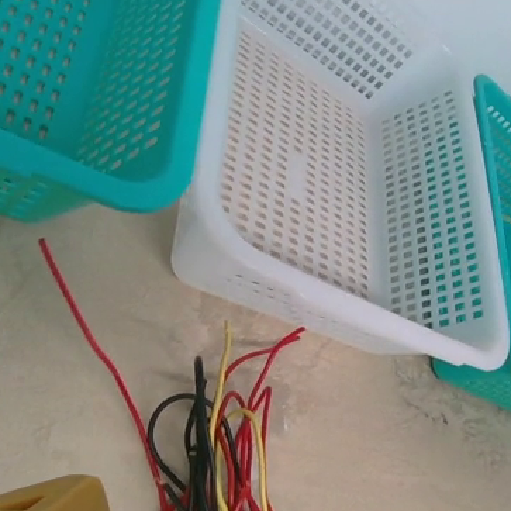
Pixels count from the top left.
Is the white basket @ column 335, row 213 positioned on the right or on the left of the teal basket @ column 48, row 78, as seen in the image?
right
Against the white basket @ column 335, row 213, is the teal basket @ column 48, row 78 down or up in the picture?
up
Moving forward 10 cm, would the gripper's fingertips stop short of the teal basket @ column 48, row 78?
yep
